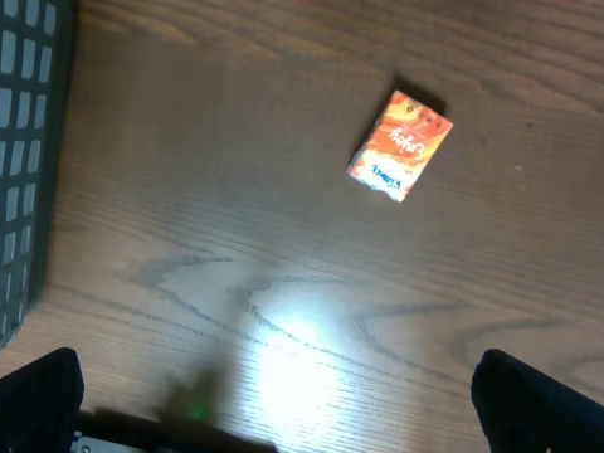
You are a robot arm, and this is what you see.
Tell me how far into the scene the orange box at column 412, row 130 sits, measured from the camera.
31.4 centimetres
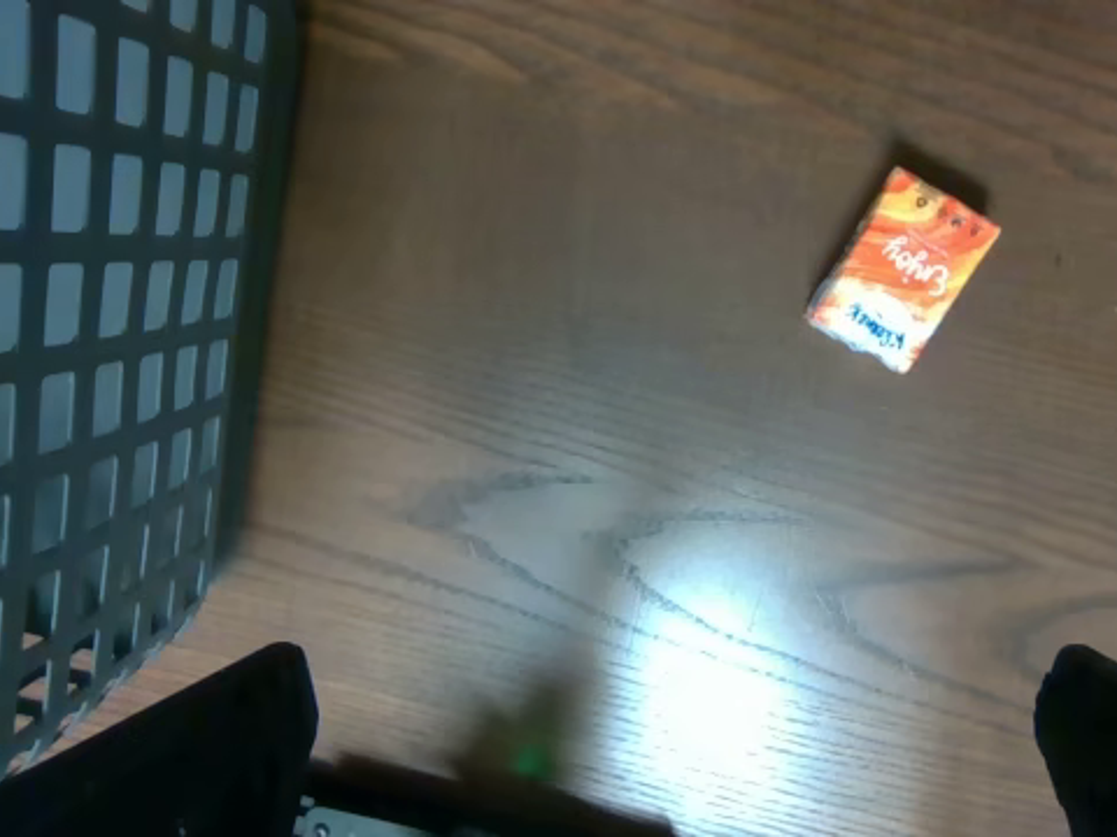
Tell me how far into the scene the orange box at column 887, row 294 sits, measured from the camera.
32.0 centimetres
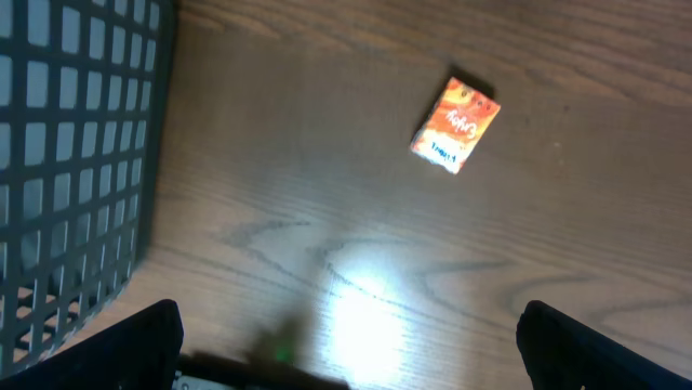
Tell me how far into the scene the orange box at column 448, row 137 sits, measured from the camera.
32.0 centimetres
